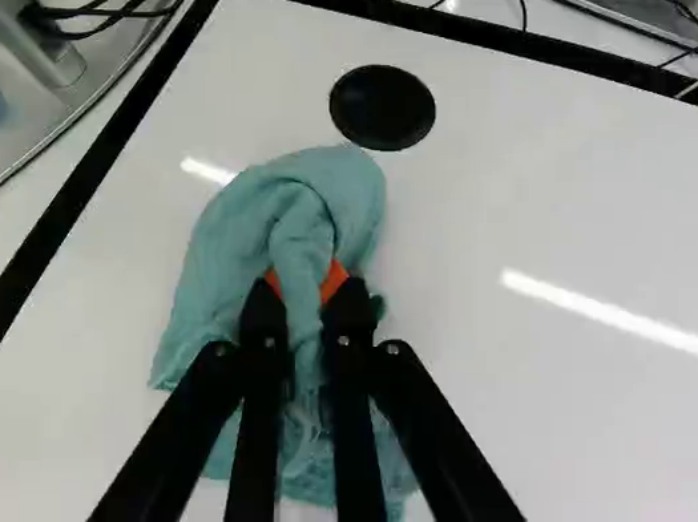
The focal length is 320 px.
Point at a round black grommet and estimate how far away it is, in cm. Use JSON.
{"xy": [382, 105], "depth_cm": 26.8}
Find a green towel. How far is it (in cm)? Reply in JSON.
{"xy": [309, 205], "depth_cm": 16.8}
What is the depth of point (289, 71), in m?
0.283
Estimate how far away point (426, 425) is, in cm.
9.6
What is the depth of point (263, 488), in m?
0.082
